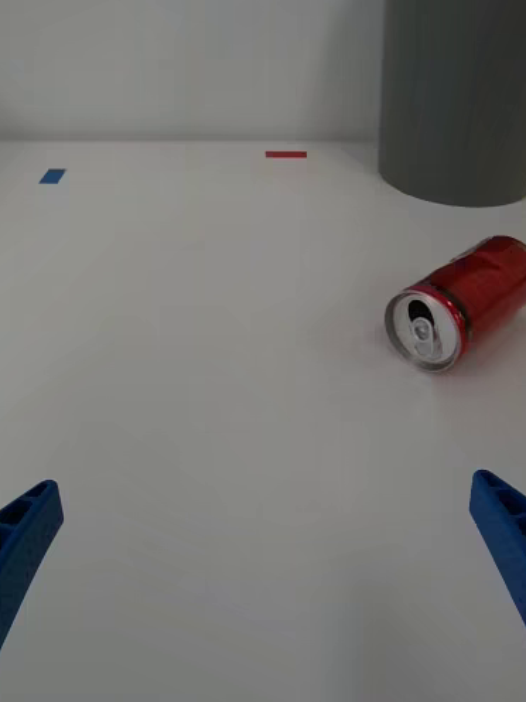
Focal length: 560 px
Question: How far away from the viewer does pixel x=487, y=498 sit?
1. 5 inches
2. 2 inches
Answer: 1

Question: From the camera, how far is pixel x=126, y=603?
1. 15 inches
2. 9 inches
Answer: 2

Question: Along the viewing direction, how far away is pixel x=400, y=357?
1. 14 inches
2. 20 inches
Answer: 1

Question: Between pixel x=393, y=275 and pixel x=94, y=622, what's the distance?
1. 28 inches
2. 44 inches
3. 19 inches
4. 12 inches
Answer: 4

